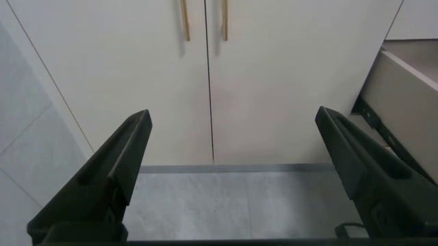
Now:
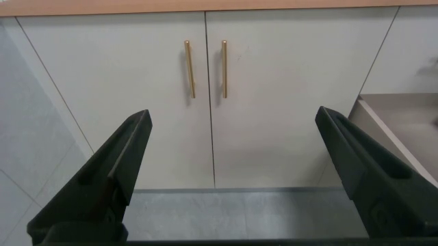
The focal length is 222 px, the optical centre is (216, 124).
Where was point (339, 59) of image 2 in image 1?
out of view
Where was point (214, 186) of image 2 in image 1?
[212, 163]
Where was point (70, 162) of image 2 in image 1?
[46, 126]
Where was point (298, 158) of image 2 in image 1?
[307, 126]
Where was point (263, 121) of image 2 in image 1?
[269, 77]
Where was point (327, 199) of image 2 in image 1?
[336, 178]
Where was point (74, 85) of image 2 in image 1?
[46, 26]
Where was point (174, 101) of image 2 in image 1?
[166, 48]
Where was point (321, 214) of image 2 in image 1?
[330, 194]
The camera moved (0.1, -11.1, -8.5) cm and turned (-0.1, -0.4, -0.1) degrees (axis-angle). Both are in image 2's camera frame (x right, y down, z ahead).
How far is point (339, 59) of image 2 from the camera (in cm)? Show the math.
In image 1: out of view, so can't triangulate
Depth by eye ≈ 51.8 cm
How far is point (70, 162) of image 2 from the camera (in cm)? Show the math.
In image 1: (46, 126)
Lens distortion: small
With the camera's turn undone = (46, 126) rotated by (0.1, 0.4, 0.1) degrees = (48, 125)
Parallax in y = 125 - 162 = -37 px
Pixels from centre = 125 - 124 = 1 px
Depth = (focal length · move down - pixels from centre · move ahead) / parallax = (222 · (-11.1) - 1 · (-8.5)) / (-37) = (-2464.2 - (-8.5)) / (-37) = -2455.7 / (-37) = 66.4 cm
